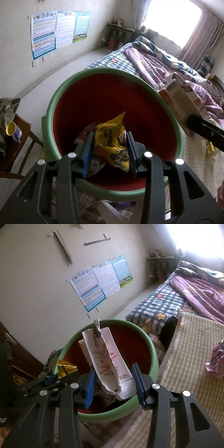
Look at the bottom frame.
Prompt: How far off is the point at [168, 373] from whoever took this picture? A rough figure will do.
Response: 18 cm

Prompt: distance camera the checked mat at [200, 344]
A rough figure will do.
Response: 19 cm

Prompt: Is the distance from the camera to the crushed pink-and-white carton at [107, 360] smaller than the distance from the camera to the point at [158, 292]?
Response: yes

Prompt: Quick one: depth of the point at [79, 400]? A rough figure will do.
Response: 6 cm

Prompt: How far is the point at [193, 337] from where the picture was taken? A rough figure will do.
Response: 21 cm

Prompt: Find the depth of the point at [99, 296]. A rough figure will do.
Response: 151 cm

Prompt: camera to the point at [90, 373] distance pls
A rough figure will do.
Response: 9 cm

